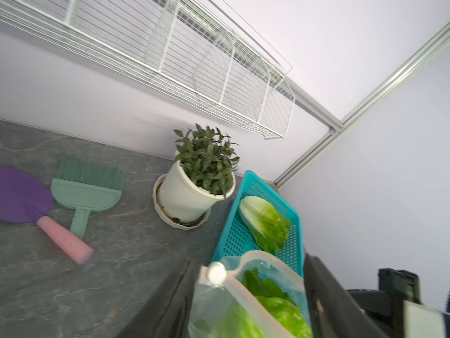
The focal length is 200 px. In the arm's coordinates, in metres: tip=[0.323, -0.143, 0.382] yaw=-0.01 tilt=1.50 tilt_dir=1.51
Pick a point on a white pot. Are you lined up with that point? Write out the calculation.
White pot: at (185, 200)
Spot straight below the gripper: below the image
Offset right in the image ≈ 0.040 m
Offset up in the image ≈ 0.287 m
Image right, in the arm's axes = (cos(yaw), sin(yaw)) = (cos(-0.01), sin(-0.01)) = (1.000, -0.010)
Image up, in the arm's axes = (-sin(yaw), cos(yaw)) = (0.010, 1.000)
Move = offset right × image right + offset up × image up = 0.040 × (1.000, -0.010) + 0.287 × (0.010, 1.000) = (0.043, 0.287) m
Goal = tip + move = (0.323, -0.143) + (0.043, 0.287) = (0.366, 0.144) m
Distance to move = √(0.043² + 0.287²) = 0.290 m
Lined up (within 0.02 m)? 0.290 ≥ 0.02, so no
